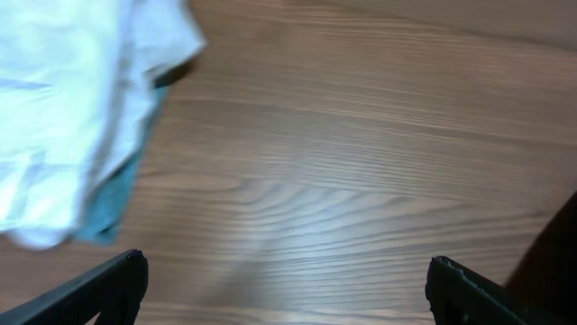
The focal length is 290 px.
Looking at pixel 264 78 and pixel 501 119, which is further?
pixel 501 119

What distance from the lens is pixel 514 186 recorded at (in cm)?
35.9

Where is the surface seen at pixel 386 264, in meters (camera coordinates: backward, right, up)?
(-0.306, 0.101, -0.106)

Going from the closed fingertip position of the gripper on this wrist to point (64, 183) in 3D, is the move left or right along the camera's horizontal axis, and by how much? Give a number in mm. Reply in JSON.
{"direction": "left", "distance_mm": 149}

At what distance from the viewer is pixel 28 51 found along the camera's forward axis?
0.214 metres

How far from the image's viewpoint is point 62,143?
19.8 cm

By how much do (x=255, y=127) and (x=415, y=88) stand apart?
21.4 centimetres

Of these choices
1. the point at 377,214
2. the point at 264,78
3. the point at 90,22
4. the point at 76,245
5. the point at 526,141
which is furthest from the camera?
the point at 526,141

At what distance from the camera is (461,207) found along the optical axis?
339mm

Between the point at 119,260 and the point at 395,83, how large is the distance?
0.368 meters

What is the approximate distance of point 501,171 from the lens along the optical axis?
1.189ft

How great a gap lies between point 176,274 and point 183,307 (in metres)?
0.029

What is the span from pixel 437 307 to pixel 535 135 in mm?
420

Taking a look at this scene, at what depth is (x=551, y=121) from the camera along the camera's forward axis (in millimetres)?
399

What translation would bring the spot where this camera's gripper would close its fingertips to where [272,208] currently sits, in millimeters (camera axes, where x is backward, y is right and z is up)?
(-208, -16, -13)

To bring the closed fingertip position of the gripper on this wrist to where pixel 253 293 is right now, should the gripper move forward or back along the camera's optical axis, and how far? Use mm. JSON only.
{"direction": "forward", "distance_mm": 182}

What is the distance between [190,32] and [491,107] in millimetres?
386

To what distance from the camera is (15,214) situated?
0.182 meters

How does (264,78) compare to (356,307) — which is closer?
(356,307)

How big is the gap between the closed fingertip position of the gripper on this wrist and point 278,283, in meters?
0.206

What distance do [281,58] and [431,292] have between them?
318 millimetres

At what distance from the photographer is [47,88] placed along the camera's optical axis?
20.6cm

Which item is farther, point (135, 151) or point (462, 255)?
point (462, 255)

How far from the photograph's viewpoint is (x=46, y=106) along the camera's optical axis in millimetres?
202

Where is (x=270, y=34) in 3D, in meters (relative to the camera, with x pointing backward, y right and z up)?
(-0.365, -0.024, 0.160)

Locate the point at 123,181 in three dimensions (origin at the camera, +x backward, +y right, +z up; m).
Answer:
(-0.278, -0.159, -0.018)

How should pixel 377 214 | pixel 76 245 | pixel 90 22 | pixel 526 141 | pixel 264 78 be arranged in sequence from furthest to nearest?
pixel 526 141 → pixel 264 78 → pixel 377 214 → pixel 76 245 → pixel 90 22
